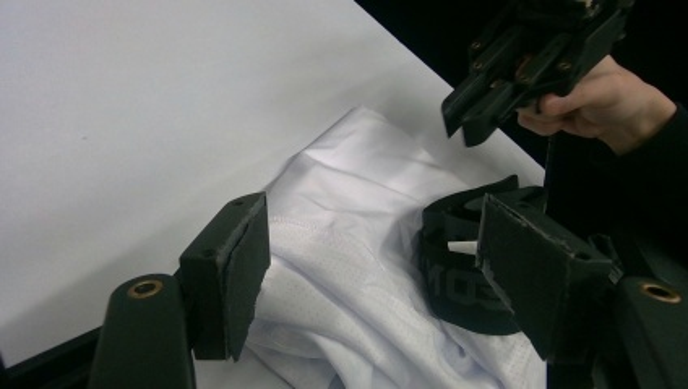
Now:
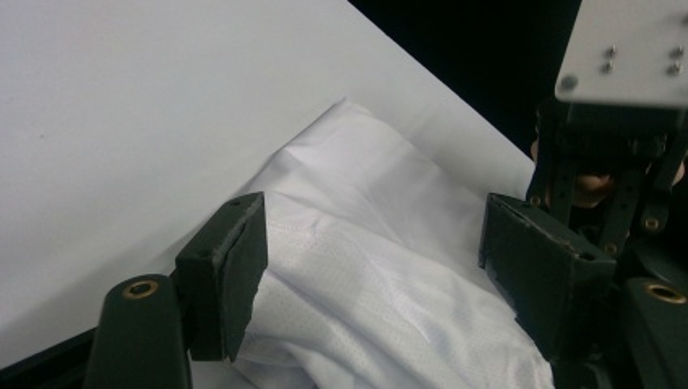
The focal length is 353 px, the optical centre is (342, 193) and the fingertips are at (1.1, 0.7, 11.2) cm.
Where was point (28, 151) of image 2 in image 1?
[73, 151]
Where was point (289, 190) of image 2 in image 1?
[307, 191]
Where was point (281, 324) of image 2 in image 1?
[299, 313]
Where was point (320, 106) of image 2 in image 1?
[337, 112]
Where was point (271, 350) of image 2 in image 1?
[291, 339]
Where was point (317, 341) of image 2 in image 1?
[335, 333]
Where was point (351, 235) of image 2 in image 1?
[363, 235]
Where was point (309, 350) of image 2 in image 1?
[328, 342]
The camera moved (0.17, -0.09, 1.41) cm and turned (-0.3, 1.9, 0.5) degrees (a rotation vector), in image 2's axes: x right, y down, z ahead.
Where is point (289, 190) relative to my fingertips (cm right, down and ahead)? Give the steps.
Same point in image 1: (307, 191)
Lens distortion: small
Corrected for the turn = (307, 191) rotated by (0.3, -1.9, -0.5) degrees = (295, 189)
Shift in x = 295 - 289 = 6 px, too small to triangulate
Depth ≈ 19.3 cm
Right of the camera = (x - centre x) · depth / focal length = (289 - 342) · 19.3 / 353 = -2.9 cm
Down from the camera = (y - centre y) · depth / focal length = (190 - 193) · 19.3 / 353 = -0.2 cm
From the fingertips = (right, down, depth) - fingertips = (-2.9, -0.2, 19.3) - (1.1, 0.7, 11.2) = (-4.0, -0.9, 8.1) cm
Between the fingers? no
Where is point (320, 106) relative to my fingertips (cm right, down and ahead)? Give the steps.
Same point in image 1: (337, 112)
Lens distortion: small
Corrected for the turn = (337, 112) rotated by (0.3, -1.9, -0.5) degrees = (325, 110)
Shift in x = 325 - 320 = 5 px, too small to triangulate
Depth ≈ 26.5 cm
Right of the camera = (x - centre x) · depth / focal length = (320 - 342) · 26.5 / 353 = -1.7 cm
Down from the camera = (y - centre y) · depth / focal length = (106 - 193) · 26.5 / 353 = -6.5 cm
From the fingertips = (right, down, depth) - fingertips = (-1.7, -6.5, 26.5) - (1.1, 0.7, 11.2) = (-2.8, -7.2, 15.3) cm
Between the fingers? no
